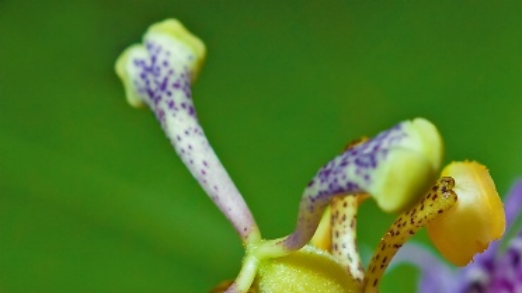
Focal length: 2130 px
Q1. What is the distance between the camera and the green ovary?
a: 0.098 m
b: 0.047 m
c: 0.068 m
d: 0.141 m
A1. a

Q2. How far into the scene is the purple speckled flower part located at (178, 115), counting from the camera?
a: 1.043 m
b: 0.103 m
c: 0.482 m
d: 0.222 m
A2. b

